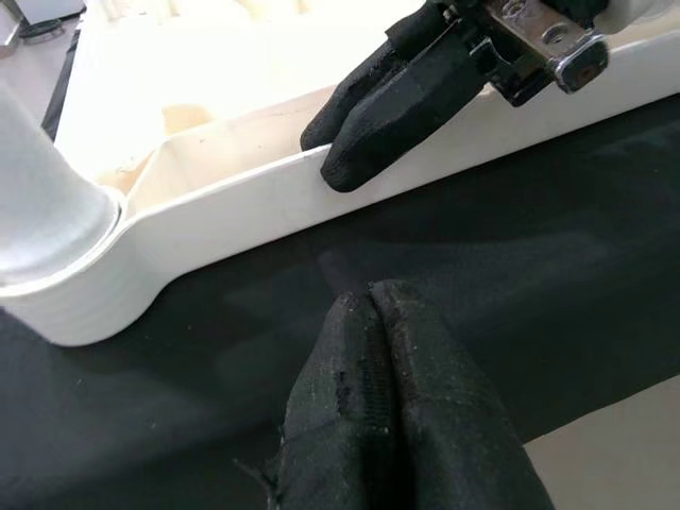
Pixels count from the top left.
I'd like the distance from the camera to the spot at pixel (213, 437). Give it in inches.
Around 6.5 inches
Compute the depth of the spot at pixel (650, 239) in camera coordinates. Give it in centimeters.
Around 19.8 centimeters
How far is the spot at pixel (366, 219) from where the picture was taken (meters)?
Around 0.215 meters
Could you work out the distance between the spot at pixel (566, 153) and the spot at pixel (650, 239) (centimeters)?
Around 6.4 centimeters
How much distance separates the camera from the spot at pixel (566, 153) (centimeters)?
Around 23.6 centimeters
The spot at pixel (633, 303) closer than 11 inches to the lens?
Yep
